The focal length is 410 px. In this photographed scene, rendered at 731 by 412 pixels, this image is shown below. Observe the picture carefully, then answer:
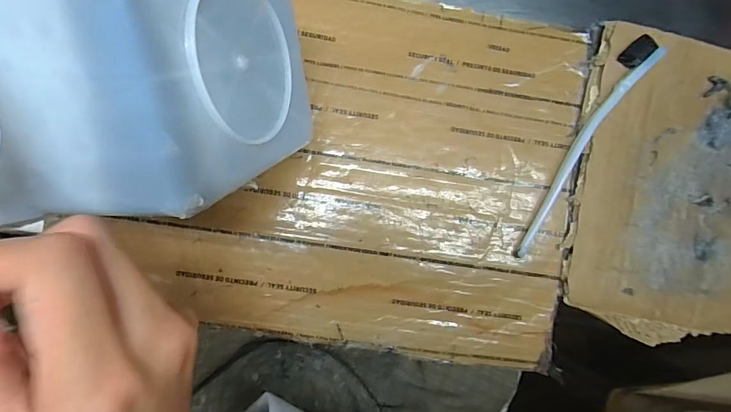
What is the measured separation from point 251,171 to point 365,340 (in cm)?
15.1

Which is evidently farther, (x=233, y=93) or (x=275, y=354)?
(x=275, y=354)

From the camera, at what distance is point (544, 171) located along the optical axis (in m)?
0.28

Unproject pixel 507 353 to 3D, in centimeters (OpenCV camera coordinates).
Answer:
(9.7, 10.0, 28.1)

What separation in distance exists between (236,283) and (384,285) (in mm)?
96

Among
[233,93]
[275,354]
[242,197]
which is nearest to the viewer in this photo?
[233,93]

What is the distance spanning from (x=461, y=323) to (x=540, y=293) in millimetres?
59

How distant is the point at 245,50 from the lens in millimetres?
171

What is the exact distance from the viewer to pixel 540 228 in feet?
0.90

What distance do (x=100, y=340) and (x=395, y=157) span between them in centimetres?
19.9

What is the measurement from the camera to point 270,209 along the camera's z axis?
10.59 inches

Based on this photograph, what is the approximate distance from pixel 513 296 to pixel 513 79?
15.0 cm

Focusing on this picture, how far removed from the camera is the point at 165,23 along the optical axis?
13.0cm

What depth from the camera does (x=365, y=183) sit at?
0.903 ft

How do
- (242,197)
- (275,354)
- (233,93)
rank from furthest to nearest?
(275,354)
(242,197)
(233,93)

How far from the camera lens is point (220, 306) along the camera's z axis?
0.27 meters

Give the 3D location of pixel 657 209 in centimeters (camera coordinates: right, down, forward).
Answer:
(20.1, 0.2, 28.4)

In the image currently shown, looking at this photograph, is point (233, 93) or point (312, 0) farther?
point (312, 0)

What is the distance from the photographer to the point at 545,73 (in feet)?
0.94

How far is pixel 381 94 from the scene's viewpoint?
279 millimetres

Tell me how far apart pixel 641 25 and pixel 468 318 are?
0.24 metres

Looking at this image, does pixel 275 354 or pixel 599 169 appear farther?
pixel 275 354

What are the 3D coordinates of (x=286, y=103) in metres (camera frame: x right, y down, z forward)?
(-0.038, -0.049, 0.198)
